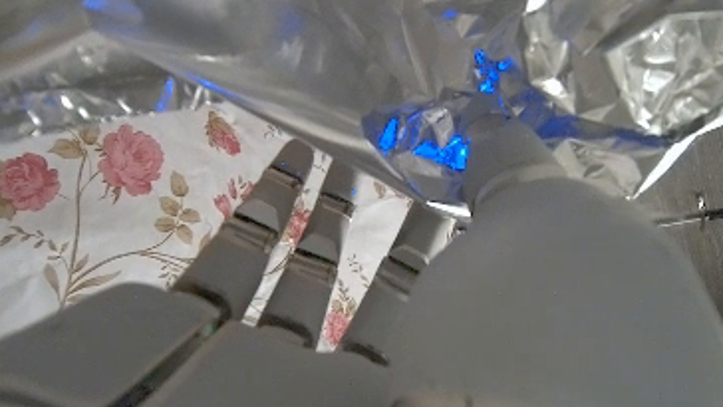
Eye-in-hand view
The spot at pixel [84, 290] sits 453 millimeters from the camera.
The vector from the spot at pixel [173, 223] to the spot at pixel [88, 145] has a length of 104 millimeters.
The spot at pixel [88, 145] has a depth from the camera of 472 millimeters.
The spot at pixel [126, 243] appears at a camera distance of 479 millimeters.
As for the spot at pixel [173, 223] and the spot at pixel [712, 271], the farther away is the spot at pixel [712, 271].
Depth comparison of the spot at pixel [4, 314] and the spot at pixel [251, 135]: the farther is the spot at pixel [251, 135].
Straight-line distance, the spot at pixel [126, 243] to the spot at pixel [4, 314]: 112 millimeters.
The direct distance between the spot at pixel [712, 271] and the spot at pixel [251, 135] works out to 1983 millimeters.
